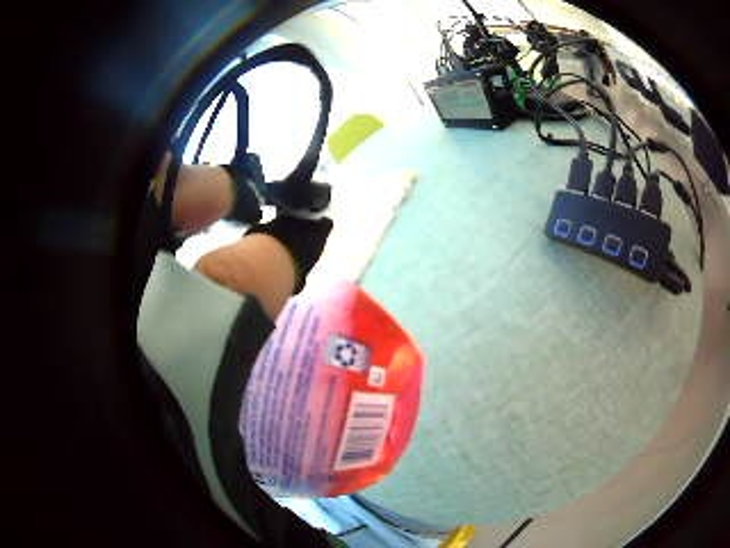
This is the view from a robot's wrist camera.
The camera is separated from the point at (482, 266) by 0.165 metres.
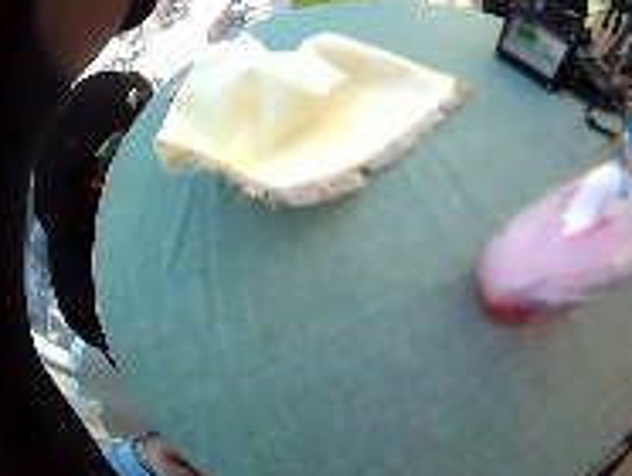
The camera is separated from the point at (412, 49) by 0.342 metres.
